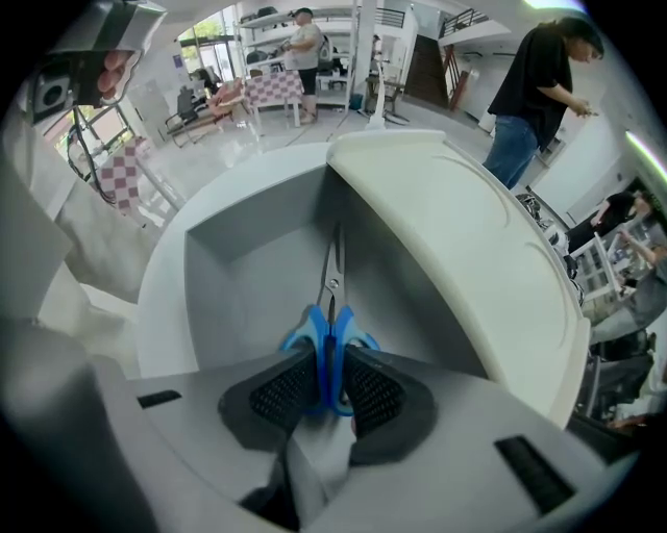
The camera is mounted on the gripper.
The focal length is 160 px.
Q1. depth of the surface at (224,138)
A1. approximately 164.8 cm

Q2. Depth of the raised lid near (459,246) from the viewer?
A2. approximately 6.6 cm

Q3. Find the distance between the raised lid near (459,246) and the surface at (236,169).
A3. approximately 30.7 cm

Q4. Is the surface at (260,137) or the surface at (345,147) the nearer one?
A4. the surface at (345,147)

